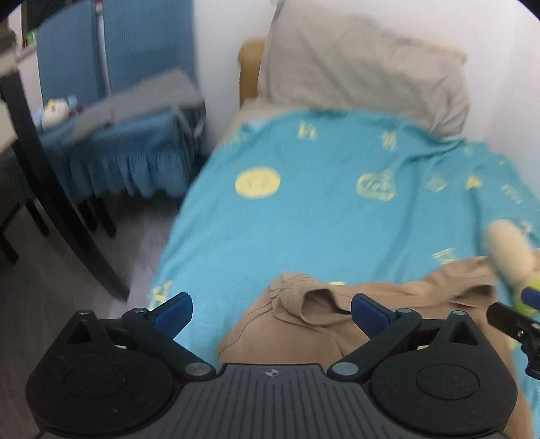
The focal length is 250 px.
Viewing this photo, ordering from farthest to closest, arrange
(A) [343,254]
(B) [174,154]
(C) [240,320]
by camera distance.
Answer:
1. (B) [174,154]
2. (A) [343,254]
3. (C) [240,320]

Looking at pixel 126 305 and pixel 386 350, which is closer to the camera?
pixel 386 350

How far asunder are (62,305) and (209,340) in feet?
2.356

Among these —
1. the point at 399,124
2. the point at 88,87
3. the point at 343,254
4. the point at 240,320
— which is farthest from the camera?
the point at 88,87

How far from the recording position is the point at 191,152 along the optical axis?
0.647m

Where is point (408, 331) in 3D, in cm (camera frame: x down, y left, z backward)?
(3.4, -4.9, -7.6)

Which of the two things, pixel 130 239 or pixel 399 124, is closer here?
pixel 399 124

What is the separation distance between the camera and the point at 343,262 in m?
0.236

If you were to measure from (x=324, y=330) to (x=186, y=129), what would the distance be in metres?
0.583

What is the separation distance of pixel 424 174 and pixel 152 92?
61.4 cm

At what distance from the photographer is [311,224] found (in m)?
0.266

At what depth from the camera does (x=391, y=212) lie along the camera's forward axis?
28.2 cm

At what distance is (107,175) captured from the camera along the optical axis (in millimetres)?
576

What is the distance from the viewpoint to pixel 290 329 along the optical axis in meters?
0.181

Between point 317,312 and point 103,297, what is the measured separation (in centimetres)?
67.8

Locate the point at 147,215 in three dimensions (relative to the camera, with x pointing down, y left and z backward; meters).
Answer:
(-0.069, 0.442, -0.809)

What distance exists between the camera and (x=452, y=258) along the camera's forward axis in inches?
9.40

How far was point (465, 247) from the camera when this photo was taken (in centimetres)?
25.2

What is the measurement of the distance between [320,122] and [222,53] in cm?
55.5

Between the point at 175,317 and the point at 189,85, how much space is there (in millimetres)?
627

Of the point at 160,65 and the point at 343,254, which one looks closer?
the point at 343,254

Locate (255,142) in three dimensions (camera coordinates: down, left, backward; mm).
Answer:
(-141, 27, -362)

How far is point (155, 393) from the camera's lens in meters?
0.046
